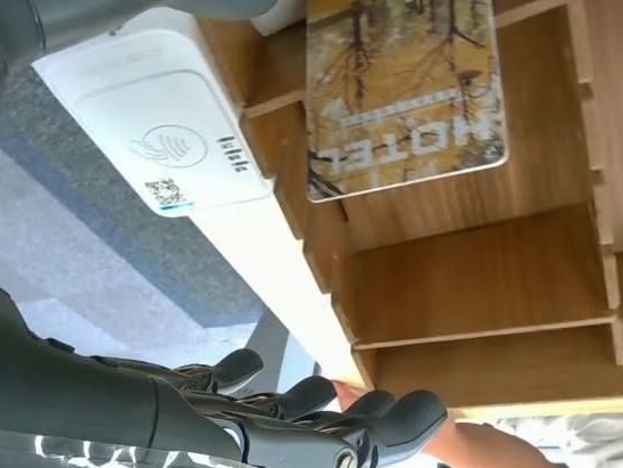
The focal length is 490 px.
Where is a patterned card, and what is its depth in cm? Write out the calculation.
Location: (405, 105)
Opposite edges: (306, 100), (501, 96)
Apparent span = sqrt((501 - 306)^2 + (100 - 96)^2) = 195 px
Actual span ≈ 5.5 cm
Depth = focal length * actual span / apparent span = 490 * 5.5 / 195 = 13.8 cm
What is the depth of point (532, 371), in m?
0.197
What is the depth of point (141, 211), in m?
1.431
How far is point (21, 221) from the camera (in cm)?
152.1
